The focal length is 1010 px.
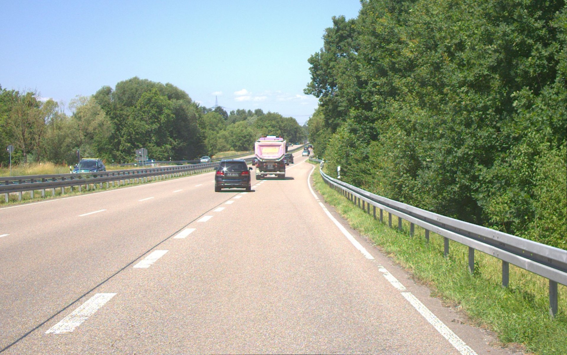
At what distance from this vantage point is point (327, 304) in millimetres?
11179

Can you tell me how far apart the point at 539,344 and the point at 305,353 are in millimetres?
1890

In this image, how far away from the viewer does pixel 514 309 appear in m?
9.91

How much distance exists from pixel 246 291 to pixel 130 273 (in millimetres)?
2531

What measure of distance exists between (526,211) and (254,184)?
112 ft

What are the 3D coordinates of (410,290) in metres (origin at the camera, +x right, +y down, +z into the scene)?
(1.60, 1.43, 12.53)

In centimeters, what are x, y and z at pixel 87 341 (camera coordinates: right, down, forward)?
(-167, 143, 871)

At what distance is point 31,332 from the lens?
9.29 m

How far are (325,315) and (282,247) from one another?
27.6ft

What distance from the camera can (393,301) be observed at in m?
11.5

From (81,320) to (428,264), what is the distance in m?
5.88

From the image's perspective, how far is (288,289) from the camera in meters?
12.5

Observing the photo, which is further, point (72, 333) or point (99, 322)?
point (99, 322)

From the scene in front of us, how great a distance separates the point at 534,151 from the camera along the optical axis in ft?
64.3

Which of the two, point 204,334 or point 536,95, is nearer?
point 204,334

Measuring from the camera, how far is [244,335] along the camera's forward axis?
30.0 feet

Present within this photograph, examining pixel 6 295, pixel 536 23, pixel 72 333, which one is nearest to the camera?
pixel 72 333

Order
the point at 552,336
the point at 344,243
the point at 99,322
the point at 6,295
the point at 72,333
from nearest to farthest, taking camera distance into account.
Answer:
the point at 552,336 < the point at 72,333 < the point at 99,322 < the point at 6,295 < the point at 344,243

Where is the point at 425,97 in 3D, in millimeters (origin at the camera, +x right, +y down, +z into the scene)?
(4512, -2365, 31631)

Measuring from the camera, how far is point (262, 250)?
1798cm

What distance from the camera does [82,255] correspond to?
55.6ft

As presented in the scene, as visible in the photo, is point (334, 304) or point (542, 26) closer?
point (334, 304)

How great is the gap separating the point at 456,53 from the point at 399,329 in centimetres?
1477
